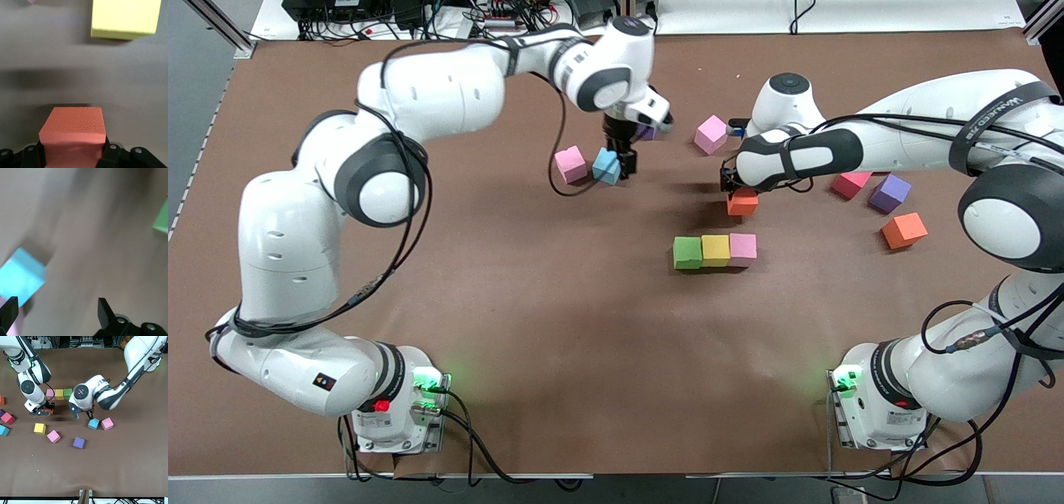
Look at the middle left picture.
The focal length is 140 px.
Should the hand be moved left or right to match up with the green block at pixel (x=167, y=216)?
right
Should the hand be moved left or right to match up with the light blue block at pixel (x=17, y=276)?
left
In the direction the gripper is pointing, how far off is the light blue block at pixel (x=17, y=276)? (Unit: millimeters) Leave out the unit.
34
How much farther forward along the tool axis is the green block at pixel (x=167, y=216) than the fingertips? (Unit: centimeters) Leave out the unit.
8.4
